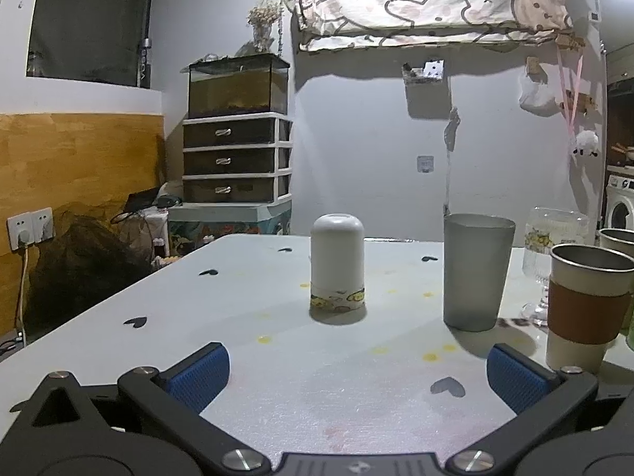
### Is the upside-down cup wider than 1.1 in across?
yes

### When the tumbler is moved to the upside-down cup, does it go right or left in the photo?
left

